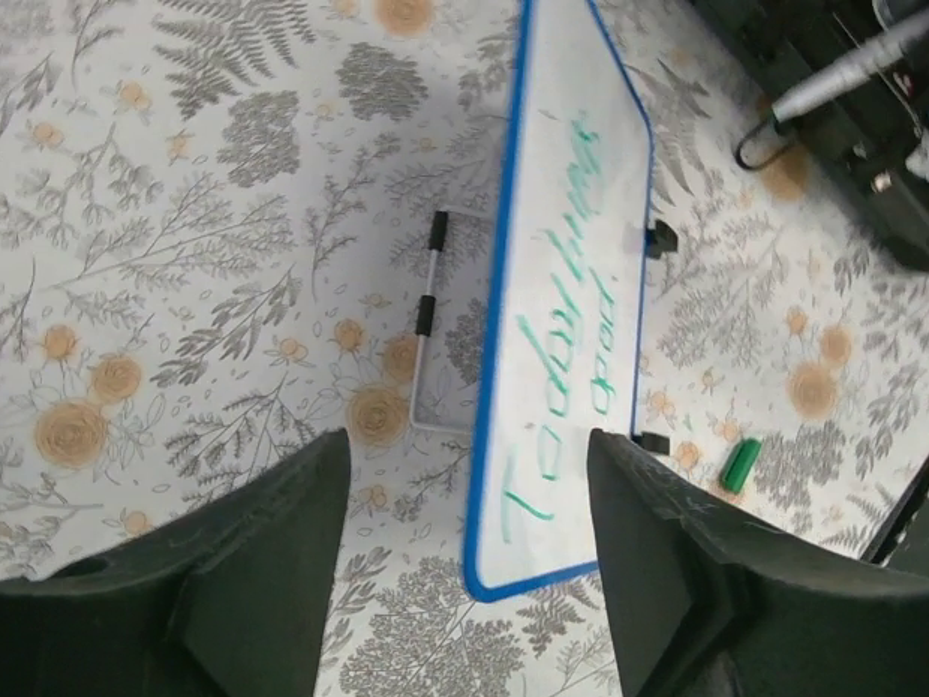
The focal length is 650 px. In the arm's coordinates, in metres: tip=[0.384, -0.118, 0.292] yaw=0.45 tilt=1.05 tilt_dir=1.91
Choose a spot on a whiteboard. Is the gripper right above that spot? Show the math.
Whiteboard: at (567, 276)
Spot straight below the gripper: (394, 466)
Gap right in the image ≈ 0.073 m
Gap up in the image ≈ 0.090 m
Image right, in the arm's axes = (cos(yaw), sin(yaw)) = (cos(0.45), sin(0.45)) = (0.900, 0.435)
Image up, in the arm's axes = (-sin(yaw), cos(yaw)) = (-0.435, 0.900)
Move = gap right * image right + gap up * image up = 0.073 * (0.900, 0.435) + 0.090 * (-0.435, 0.900) = (0.027, 0.113) m
New position = tip + move = (0.384, -0.118) + (0.027, 0.113) = (0.411, -0.005) m
Distance to move = sqrt(0.027^2 + 0.113^2) = 0.116 m
Lined up (within 0.02 m)? 0.116 >= 0.02, so no
